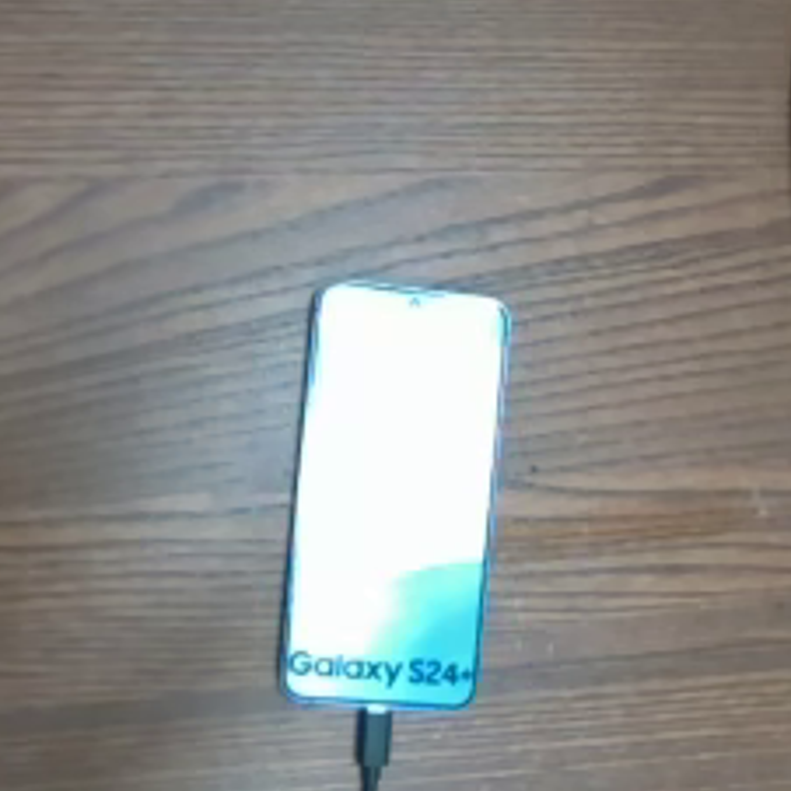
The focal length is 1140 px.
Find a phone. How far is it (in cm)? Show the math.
Pixel: (407, 344)
Opposite edges: (376, 703), (412, 292)
Apparent span = √((412 − 376)² + (703 − 292)²) = 413 px
Actual span ≈ 15.7 cm
Distance = focal length × actual span ÷ apparent span = 1140 × 15.7 ÷ 413 = 43.3 cm
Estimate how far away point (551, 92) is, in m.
0.458
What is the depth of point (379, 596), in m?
0.430
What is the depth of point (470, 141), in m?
0.451
